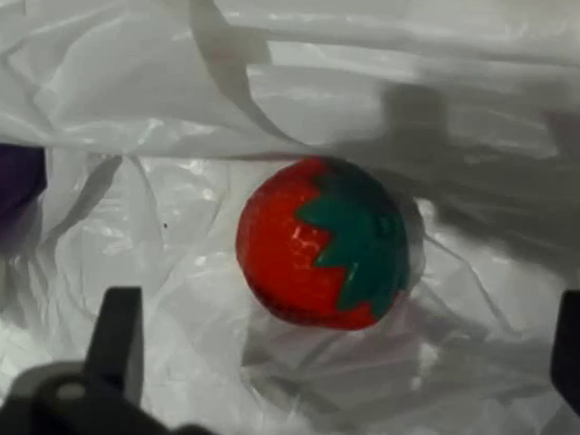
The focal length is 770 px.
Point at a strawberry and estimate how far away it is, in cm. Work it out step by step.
Position in the image: (322, 237)
Edge pixels: (236, 243), (406, 243)
Size in pixels = 406 - 236 = 170 px
Actual size ≈ 4.2 cm
Distance from the camera = focal length * actual size / size in pixels = 770 * 4.2 / 170 = 19.0 cm
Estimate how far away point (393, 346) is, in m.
0.224
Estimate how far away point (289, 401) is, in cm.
24.8
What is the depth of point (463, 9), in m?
0.181
